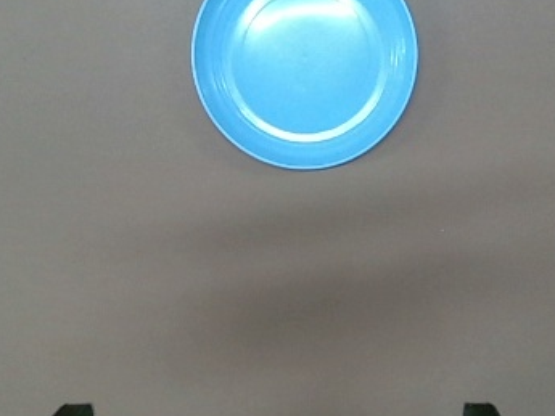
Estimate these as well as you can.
**how far away is the blue plate located at [304, 57] from the camera in this shot**
0.556 m

**Not the pixel distance, the real one: how far is pixel [171, 232] from the blue plate located at [304, 57]?**
0.209 m

**Find the distance between pixel [510, 373] and the camera.**
0.617 m

